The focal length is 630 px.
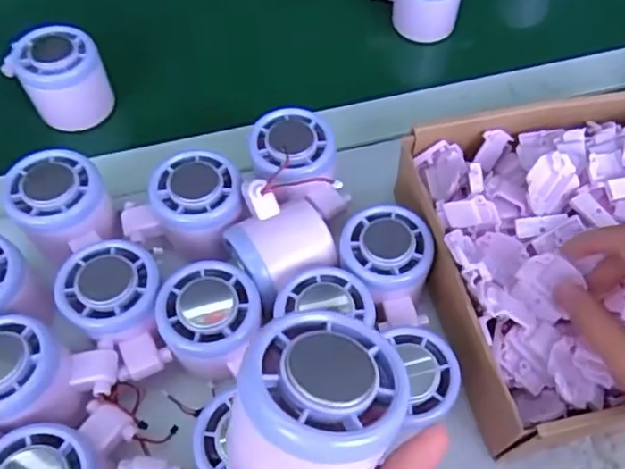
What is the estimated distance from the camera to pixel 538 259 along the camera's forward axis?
1.120 ft

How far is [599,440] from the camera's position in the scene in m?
0.358

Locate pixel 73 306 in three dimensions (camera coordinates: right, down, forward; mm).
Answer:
(-128, 40, 352)

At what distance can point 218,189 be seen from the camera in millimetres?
395

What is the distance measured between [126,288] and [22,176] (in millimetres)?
102

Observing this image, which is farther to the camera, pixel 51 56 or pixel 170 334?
pixel 51 56

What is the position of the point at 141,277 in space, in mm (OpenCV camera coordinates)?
(-95, 25, 363)

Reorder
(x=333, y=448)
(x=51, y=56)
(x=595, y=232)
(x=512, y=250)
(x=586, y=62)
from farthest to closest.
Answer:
(x=586, y=62)
(x=51, y=56)
(x=512, y=250)
(x=595, y=232)
(x=333, y=448)

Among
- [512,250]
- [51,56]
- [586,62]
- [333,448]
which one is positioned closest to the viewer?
[333,448]

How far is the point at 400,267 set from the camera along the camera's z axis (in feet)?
1.201

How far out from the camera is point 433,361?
0.328 m

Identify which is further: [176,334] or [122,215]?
[122,215]

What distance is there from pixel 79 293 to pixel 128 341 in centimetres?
3.7

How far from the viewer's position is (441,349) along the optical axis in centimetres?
33.3

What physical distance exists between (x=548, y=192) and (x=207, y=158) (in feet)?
0.689

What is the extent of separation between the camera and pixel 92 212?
1.310 ft

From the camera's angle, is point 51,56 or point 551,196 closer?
point 551,196

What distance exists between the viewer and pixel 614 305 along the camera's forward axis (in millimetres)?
344

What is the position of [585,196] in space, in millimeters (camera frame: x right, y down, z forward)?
(162, -23, 363)

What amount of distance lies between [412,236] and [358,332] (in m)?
0.165

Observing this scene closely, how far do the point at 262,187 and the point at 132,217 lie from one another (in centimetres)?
9.3

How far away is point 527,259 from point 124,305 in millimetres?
226

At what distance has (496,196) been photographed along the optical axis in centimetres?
37.1
